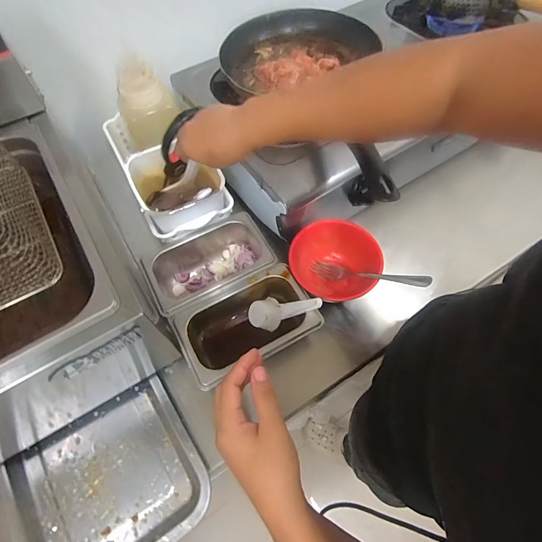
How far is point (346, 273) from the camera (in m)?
0.462
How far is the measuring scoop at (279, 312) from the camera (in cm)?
45.6
